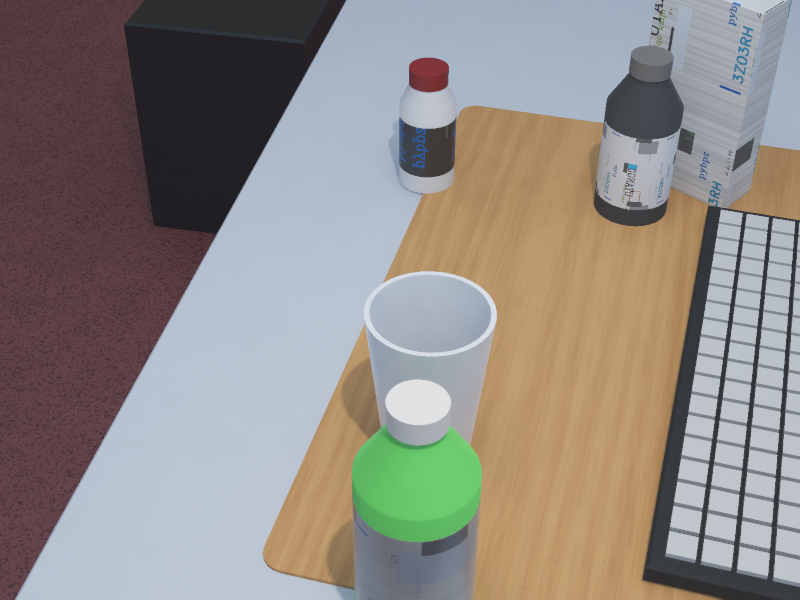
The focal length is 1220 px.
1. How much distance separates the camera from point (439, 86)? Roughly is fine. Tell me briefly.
Roughly 91 cm from the viewpoint.
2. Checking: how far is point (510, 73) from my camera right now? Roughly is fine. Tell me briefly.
The depth is 111 cm.
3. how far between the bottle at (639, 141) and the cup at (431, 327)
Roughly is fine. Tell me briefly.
Around 26 cm, point to point.
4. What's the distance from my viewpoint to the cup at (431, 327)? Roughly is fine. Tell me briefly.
The cup at (431, 327) sits about 72 cm away.
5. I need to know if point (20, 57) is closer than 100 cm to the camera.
No
